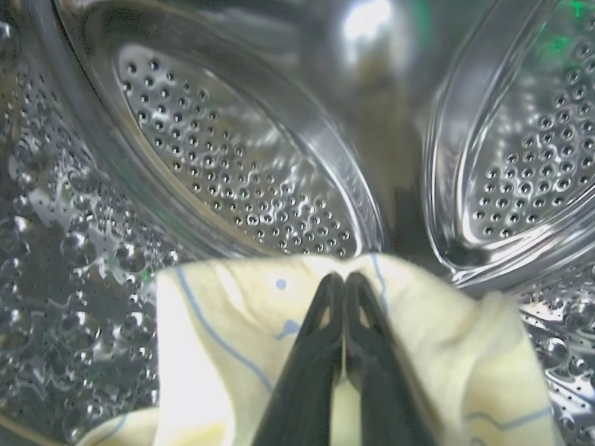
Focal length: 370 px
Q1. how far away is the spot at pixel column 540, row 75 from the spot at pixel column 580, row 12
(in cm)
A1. My estimate is 5 centimeters.

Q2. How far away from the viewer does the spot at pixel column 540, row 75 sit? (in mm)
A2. Close to 243 millimeters.

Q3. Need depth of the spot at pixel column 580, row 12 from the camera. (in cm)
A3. 22 centimeters from the camera.

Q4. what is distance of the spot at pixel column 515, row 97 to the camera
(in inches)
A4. 10 inches.

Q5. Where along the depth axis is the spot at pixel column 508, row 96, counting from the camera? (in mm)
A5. Its depth is about 251 millimeters.

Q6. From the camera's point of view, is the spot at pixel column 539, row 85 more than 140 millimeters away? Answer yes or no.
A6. Yes.

